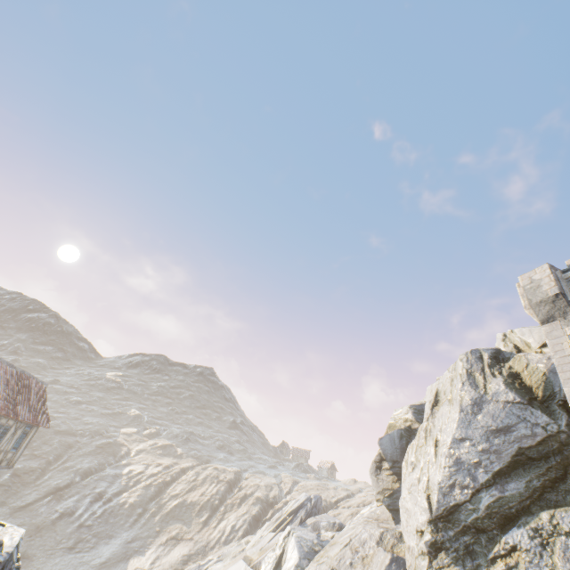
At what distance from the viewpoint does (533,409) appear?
14.3m

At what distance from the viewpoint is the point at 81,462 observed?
44844 mm

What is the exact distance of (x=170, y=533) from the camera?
117ft

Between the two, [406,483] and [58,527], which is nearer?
[406,483]

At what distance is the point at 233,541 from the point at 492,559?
33.8m

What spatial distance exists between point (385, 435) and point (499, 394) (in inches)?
438

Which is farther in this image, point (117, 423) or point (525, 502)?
point (117, 423)

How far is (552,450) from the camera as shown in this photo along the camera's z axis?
13.3 m

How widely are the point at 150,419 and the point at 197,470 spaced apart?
97.2ft

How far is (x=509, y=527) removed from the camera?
1277 centimetres

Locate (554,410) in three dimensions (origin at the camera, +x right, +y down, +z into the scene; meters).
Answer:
(13.08, 6.07, 13.84)

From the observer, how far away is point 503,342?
20078 mm

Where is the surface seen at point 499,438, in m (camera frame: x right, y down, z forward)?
(10.91, 7.82, 14.52)

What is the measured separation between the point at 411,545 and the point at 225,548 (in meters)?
28.2

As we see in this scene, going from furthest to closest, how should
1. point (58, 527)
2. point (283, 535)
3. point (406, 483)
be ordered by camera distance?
point (58, 527), point (283, 535), point (406, 483)

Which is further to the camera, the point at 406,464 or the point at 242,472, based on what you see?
the point at 242,472

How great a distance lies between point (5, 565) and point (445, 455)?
59.0 feet

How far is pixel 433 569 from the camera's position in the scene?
1374 centimetres

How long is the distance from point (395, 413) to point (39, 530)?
40.5 meters

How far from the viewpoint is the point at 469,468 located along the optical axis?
14.6 m

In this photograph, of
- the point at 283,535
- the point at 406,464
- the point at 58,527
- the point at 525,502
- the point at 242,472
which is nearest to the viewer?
the point at 525,502

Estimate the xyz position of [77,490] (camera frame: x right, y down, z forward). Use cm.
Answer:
(-2796, 2760, 3831)

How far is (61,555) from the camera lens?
29.3 m
